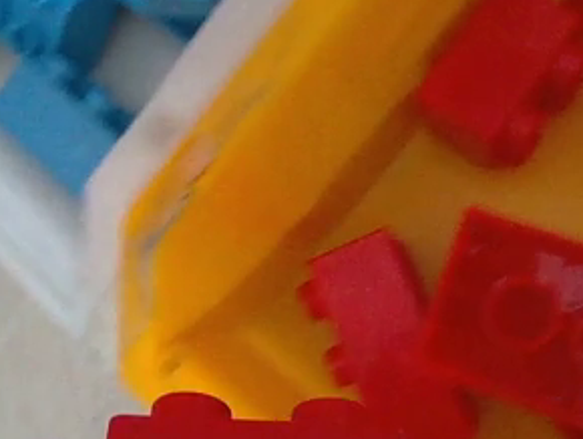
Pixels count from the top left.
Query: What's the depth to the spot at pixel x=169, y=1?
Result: 18.3 cm
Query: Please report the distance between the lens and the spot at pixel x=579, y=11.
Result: 18.6 cm
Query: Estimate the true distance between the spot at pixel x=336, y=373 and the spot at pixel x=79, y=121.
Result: 8.9 cm
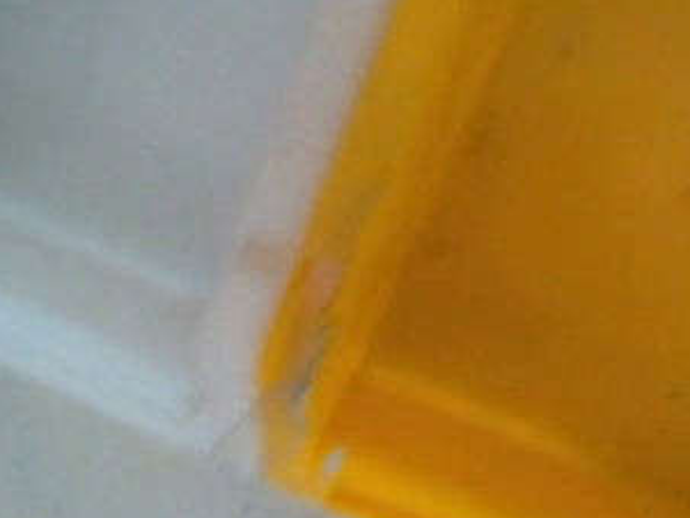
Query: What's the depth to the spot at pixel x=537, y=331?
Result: 20.6 cm
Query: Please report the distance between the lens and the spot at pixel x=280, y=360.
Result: 14.0 cm
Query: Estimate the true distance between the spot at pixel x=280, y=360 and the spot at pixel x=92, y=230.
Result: 10.1 cm
